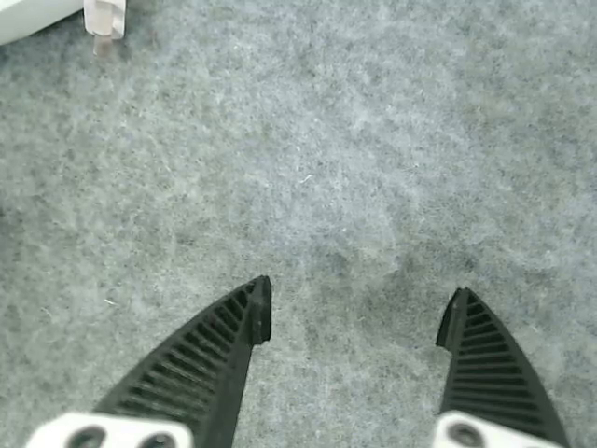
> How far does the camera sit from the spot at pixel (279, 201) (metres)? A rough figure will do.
0.17
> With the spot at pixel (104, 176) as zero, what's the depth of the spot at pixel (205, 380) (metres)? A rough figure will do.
-0.09
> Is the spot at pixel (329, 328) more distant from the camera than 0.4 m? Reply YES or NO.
NO.
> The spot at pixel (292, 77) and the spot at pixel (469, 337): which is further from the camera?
spot at pixel (292, 77)
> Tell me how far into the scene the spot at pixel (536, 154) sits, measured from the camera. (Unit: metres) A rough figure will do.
0.18
